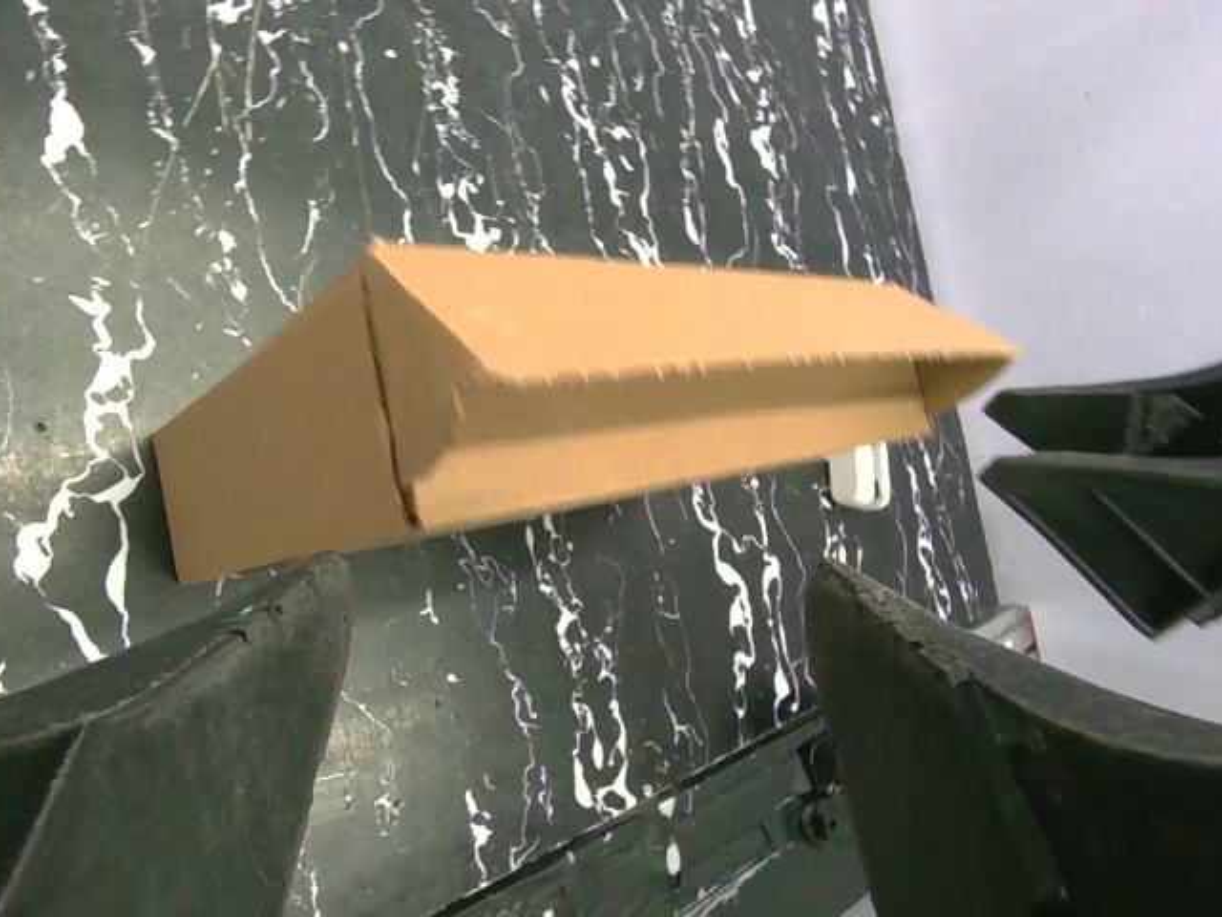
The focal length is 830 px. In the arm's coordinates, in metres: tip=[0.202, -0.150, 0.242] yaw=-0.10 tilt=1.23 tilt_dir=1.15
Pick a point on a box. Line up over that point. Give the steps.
Box: at (443, 390)
Where the gripper would land: (183, 614)
Offset right in the picture ≈ -0.013 m (measured parallel to the ground, though from here the point appears right of the landing spot)
Offset up in the picture ≈ 0.037 m
Picture right, in the arm's axes = (cos(yaw), sin(yaw)) = (cos(-0.10), sin(-0.10)) = (0.995, -0.100)
Picture up, in the arm's axes = (-sin(yaw), cos(yaw)) = (0.100, 0.995)
Move = offset right * picture right + offset up * picture up = -0.013 * (0.995, -0.100) + 0.037 * (0.100, 0.995) = (-0.009, 0.038) m
Goal = tip + move = (0.202, -0.150) + (-0.009, 0.038) = (0.193, -0.112) m
Distance to move = sqrt((-0.009)^2 + 0.038^2) = 0.039 m
Lined up before the move (within 0.02 m)? 0.039 >= 0.02, so no
